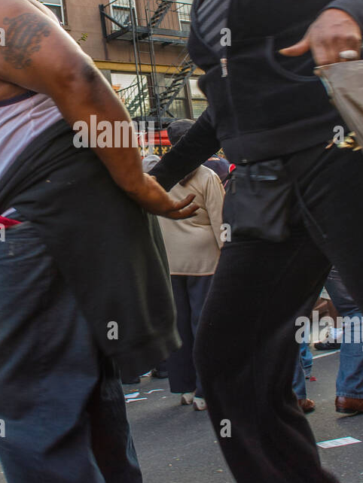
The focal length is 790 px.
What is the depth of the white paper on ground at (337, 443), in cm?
438.7
